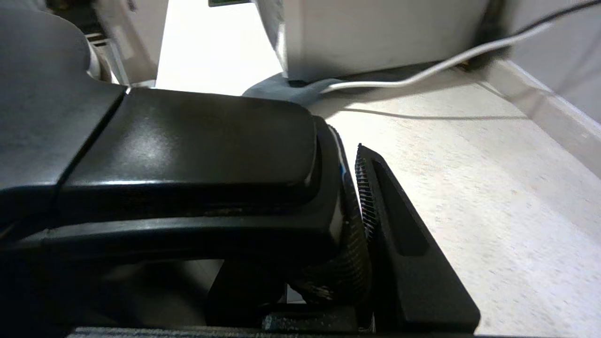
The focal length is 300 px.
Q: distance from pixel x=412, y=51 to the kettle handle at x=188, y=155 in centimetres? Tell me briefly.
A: Around 53.2 cm, point to point.
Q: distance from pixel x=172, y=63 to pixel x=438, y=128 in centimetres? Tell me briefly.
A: Around 50.7 cm, point to point.
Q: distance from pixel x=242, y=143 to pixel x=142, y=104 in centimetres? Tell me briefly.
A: Around 2.6 cm, point to point.
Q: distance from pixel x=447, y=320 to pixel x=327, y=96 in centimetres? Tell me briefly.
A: Around 46.7 cm, point to point.
